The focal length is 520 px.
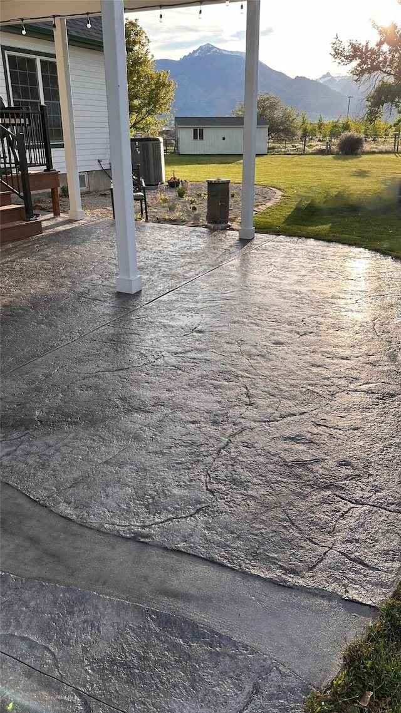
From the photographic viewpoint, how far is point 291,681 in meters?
1.53

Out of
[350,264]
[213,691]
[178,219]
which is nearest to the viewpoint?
[213,691]

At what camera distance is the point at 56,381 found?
3463 mm

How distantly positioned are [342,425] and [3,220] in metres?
6.20

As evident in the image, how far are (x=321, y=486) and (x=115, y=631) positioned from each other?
113cm

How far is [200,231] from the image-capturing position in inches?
322

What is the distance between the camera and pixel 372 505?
227 centimetres

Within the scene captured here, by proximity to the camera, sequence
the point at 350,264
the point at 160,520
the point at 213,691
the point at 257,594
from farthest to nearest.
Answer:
1. the point at 350,264
2. the point at 160,520
3. the point at 257,594
4. the point at 213,691

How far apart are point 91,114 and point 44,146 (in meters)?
4.35

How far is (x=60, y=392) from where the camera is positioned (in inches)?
130

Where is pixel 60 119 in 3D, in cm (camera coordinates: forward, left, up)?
(1159, 310, 524)

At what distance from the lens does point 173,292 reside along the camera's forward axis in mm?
5312

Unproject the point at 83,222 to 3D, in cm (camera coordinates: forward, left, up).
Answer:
(871, 195, 223)

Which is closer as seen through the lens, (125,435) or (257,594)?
(257,594)

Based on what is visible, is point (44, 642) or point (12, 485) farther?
point (12, 485)

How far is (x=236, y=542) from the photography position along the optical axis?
2.07 m

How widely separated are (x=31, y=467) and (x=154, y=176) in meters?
12.1

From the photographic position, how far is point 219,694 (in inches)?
58.5

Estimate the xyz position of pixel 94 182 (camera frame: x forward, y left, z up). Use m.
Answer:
(12.73, 2.57, 4.23)

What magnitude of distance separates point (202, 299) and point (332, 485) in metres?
2.97

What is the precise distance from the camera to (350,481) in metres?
2.43

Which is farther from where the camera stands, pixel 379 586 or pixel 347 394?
pixel 347 394

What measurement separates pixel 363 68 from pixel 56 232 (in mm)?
14533
